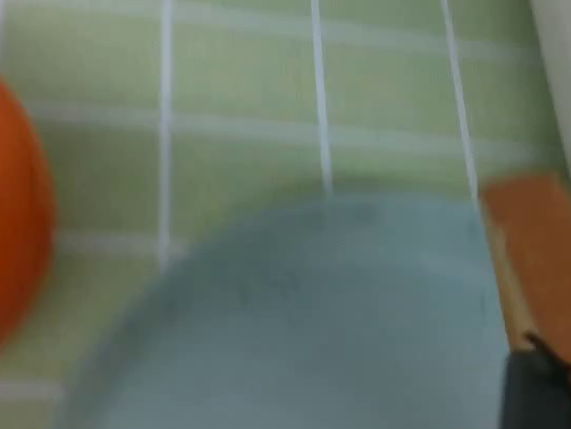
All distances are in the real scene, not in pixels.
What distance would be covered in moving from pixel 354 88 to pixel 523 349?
0.228m

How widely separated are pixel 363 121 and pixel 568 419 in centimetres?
23.7

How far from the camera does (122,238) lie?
282 mm

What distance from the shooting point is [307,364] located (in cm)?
26.7

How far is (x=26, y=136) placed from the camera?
0.825 ft

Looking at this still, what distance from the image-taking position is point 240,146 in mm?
309

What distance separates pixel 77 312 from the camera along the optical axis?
266mm

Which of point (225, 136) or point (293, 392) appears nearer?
point (293, 392)

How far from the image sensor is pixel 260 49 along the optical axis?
33.2cm

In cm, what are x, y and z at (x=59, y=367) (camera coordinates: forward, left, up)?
(25.7, 5.9, -4.0)

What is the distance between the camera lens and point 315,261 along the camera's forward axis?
276 mm

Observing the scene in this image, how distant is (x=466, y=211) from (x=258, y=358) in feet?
0.280

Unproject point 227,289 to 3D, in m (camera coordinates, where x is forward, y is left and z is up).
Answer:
(0.267, 0.016, -0.021)

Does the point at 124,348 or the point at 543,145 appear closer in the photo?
the point at 124,348

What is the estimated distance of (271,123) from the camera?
31.7 centimetres

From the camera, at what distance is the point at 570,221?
0.144 m

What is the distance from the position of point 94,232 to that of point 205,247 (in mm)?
35

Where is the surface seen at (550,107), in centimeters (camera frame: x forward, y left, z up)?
(34.8, -9.9, 4.0)

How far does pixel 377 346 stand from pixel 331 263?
27 mm

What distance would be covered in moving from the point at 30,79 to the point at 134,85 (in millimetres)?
32
